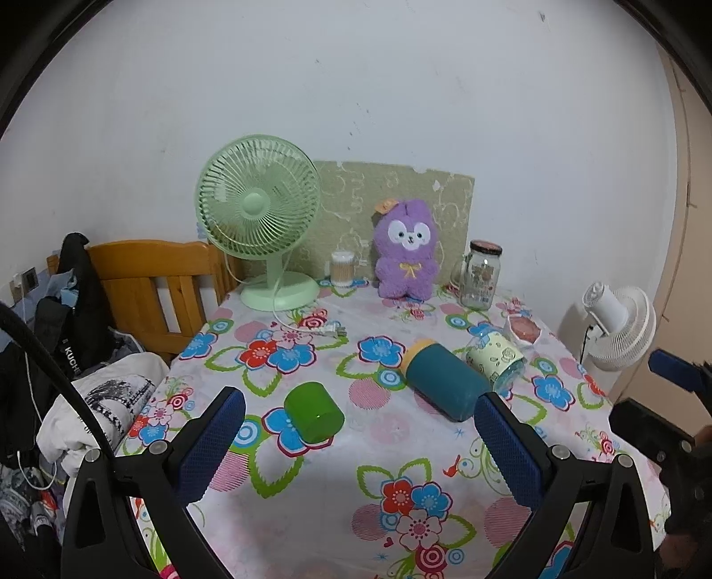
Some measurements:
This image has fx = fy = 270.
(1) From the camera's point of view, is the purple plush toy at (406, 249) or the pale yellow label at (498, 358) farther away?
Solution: purple plush toy
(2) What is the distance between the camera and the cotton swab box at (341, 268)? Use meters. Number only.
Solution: 0.612
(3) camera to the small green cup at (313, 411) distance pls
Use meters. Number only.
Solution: 0.251
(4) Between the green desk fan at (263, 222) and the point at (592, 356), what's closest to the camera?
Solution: green desk fan at (263, 222)
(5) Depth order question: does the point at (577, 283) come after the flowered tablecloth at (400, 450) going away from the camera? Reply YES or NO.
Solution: YES
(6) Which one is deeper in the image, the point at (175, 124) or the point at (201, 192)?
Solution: point at (175, 124)
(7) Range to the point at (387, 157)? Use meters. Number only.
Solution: 0.539
